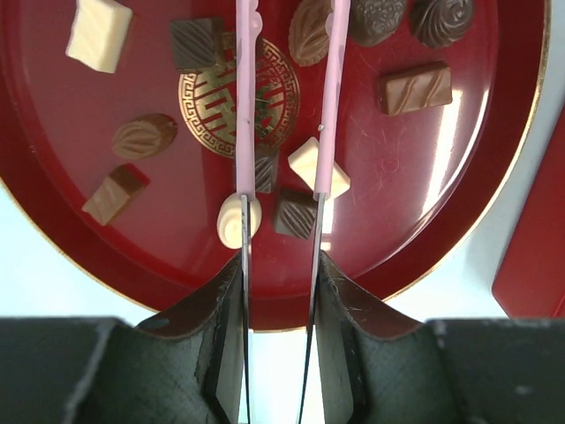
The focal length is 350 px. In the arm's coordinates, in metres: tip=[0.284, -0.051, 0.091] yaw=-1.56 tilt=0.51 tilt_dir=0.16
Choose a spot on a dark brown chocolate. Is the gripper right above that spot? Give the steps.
Dark brown chocolate: pixel (295, 209)
Spot straight below the gripper: (290, 206)
Gap right in the picture ≈ 0.003 m
Gap up in the picture ≈ -0.002 m
Picture right, in the arm's axes = (cos(yaw), sin(yaw)) = (cos(-1.56), sin(-1.56)) = (0.011, -1.000)
Picture up, in the arm's axes = (-sin(yaw), cos(yaw)) = (1.000, 0.011)
Move = gap right × picture right + gap up × picture up = 0.003 × (0.011, -1.000) + (-0.002) × (1.000, 0.011) = (-0.002, -0.003) m
Goal = tip + move = (0.284, -0.051) + (-0.002, -0.003) = (0.282, -0.054) m
Distance to move = √((-0.002)² + (-0.003)²) = 0.004 m
Lined up (within 0.02 m)? 0.004 < 0.02, so yes
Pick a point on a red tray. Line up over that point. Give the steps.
Red tray: pixel (64, 109)
Spot straight below the gripper: (290, 206)
Gap right in the picture ≈ -0.139 m
Gap up in the picture ≈ 0.056 m
Picture right, in the arm's axes = (cos(yaw), sin(yaw)) = (cos(-1.56), sin(-1.56)) = (0.011, -1.000)
Picture up, in the arm's axes = (-sin(yaw), cos(yaw)) = (1.000, 0.011)
Move = gap right × picture right + gap up × picture up = -0.139 × (0.011, -1.000) + 0.056 × (1.000, 0.011) = (0.054, 0.140) m
Goal = tip + move = (0.284, -0.051) + (0.054, 0.140) = (0.338, 0.089) m
Distance to move = √(0.054² + 0.140²) = 0.150 m
Lined up to begin with (within 0.02 m)? 0.150 ≥ 0.02, so no
